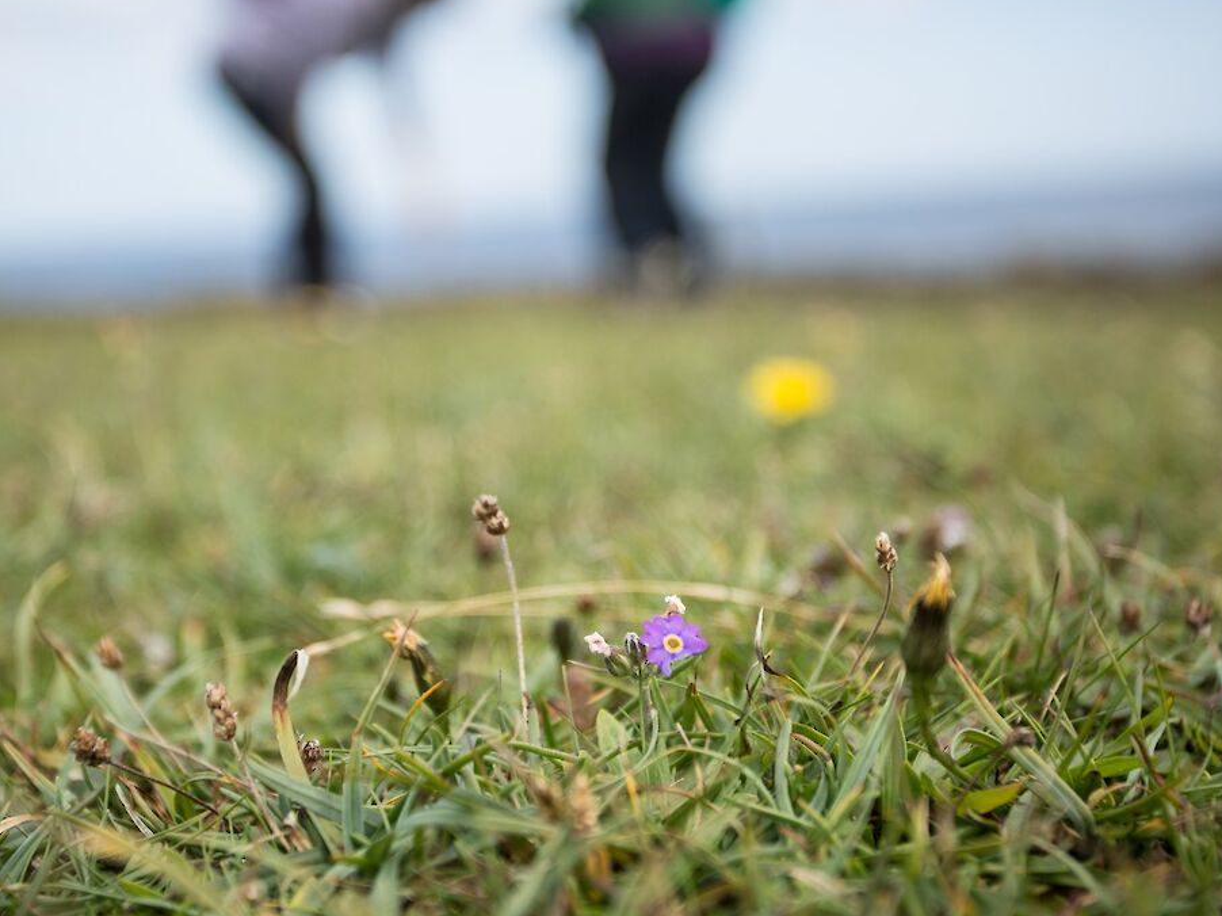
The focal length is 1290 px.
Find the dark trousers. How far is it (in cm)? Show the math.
Pixel: (645, 149)
Edges: (631, 268), (650, 60)
Size in the image = sqrt((650 - 631)^2 + (268 - 60)^2) = 209 px
True size ≈ 77.2 cm
Depth = focal length * true size / size in the image = 1290 * 77.2 / 209 = 476.5 cm
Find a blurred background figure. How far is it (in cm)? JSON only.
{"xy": [648, 50], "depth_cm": 459.1}
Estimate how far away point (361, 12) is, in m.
5.205
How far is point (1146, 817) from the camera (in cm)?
130.1
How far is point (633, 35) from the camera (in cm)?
457.9
